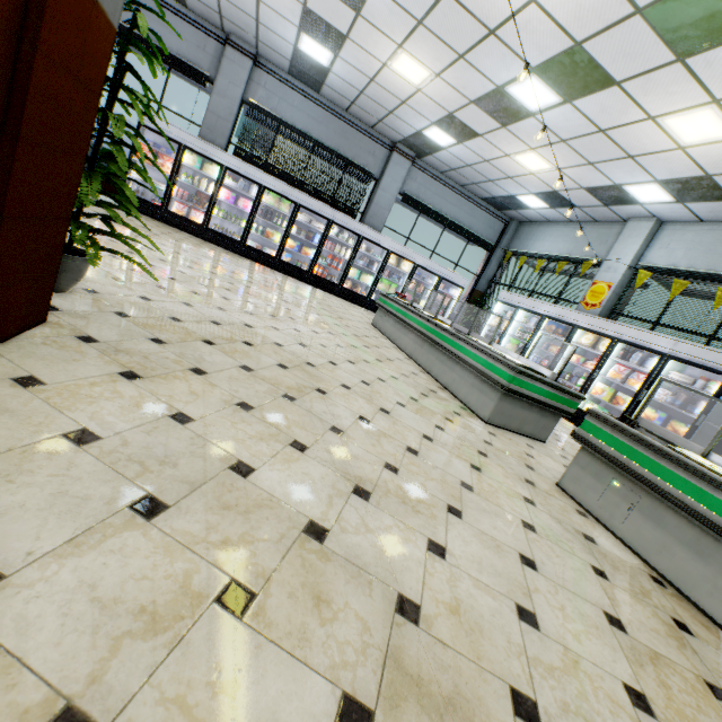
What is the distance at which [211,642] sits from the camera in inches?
37.1

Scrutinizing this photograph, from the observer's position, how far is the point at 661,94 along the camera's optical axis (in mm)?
5125

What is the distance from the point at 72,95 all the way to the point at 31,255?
2.43ft

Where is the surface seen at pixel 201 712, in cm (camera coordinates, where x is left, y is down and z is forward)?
(36, 78, 81)

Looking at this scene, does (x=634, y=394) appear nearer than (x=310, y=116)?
Yes

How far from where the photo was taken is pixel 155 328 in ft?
8.88

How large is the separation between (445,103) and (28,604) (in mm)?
9686

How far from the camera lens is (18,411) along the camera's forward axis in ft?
4.55

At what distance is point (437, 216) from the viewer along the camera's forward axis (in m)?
12.4

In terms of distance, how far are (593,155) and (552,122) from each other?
3.89ft

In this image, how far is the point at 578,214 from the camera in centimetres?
1030

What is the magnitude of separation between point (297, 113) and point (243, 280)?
683 cm

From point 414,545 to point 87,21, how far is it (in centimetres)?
267

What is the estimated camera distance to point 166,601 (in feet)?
3.24

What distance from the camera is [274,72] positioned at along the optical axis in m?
9.85

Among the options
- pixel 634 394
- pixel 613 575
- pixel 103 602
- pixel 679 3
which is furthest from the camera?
pixel 634 394

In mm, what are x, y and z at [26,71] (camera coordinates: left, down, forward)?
(1210, -1047, 1306)

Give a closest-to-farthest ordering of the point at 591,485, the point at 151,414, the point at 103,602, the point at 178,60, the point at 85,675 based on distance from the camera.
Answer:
the point at 85,675
the point at 103,602
the point at 151,414
the point at 591,485
the point at 178,60

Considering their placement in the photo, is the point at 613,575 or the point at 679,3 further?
the point at 679,3

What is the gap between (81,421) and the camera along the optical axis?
148 centimetres

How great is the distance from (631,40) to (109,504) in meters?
7.05

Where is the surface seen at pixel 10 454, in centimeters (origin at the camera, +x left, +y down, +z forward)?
(116, 31, 120)
